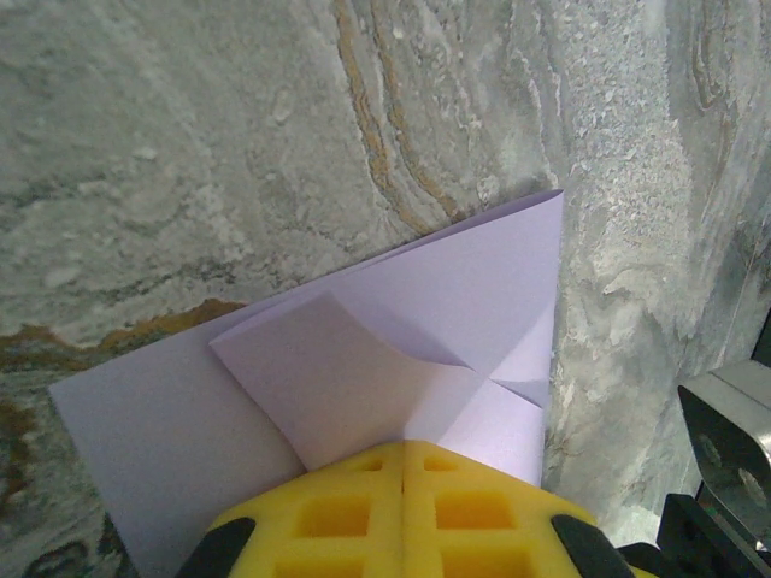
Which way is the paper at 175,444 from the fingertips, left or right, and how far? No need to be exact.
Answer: 1 inch to the left
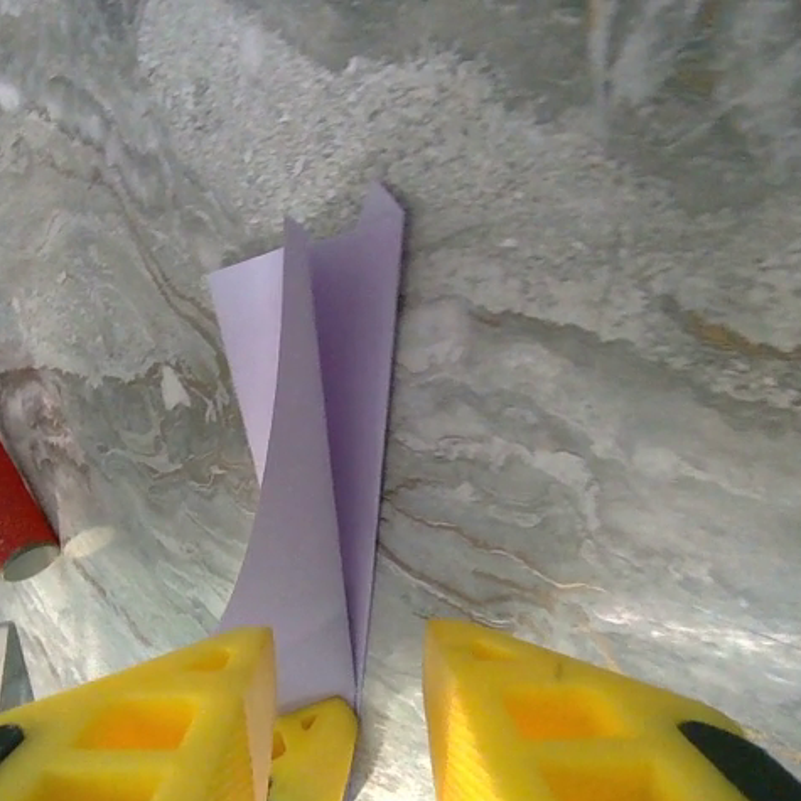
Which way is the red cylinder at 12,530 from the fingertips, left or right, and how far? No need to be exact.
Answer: 8 inches to the left
